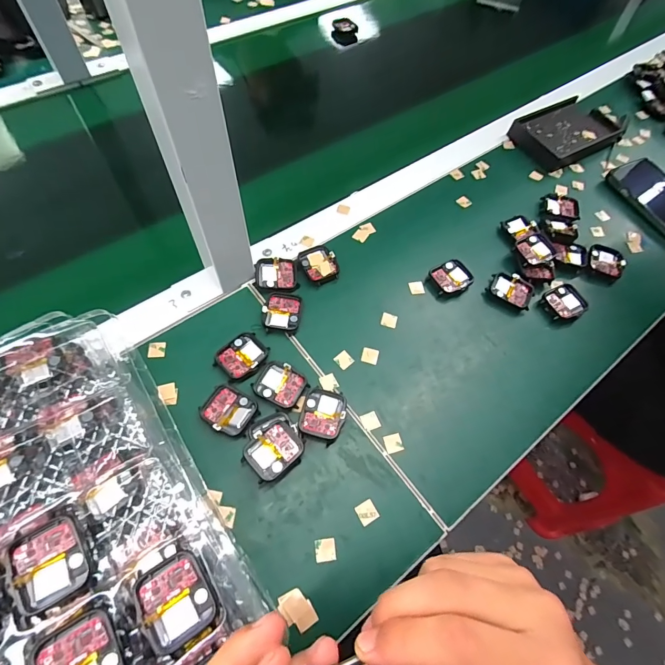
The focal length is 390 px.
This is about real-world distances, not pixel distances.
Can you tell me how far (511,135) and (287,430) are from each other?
0.514 m

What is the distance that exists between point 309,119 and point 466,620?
3.980 feet

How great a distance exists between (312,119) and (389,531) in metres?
1.126

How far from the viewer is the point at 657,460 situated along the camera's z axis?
591 mm

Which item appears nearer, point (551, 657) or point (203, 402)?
point (551, 657)

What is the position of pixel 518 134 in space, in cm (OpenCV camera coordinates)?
(26.1, -27.7, 54.2)

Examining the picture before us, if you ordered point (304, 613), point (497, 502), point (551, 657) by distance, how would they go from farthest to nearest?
point (497, 502) → point (304, 613) → point (551, 657)

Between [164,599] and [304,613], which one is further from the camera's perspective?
[304,613]

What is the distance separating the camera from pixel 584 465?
1100mm

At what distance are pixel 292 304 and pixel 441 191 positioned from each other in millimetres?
260

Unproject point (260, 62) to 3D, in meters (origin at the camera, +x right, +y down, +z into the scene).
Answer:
(-0.196, -0.736, 1.054)

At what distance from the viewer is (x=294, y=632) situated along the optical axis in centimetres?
27.9

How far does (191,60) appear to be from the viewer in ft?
0.734

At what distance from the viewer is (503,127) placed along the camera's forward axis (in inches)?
21.76

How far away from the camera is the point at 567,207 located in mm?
485

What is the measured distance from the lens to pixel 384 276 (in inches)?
16.90

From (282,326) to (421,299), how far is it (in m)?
0.154

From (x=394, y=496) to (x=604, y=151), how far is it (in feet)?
1.856

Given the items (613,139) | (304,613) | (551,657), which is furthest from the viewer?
(613,139)

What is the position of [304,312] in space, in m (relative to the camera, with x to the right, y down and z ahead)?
(-0.029, -0.020, 0.400)

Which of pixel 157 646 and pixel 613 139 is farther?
pixel 613 139

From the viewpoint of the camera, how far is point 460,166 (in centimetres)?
51.9

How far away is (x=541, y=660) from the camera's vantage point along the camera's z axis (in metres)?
0.156
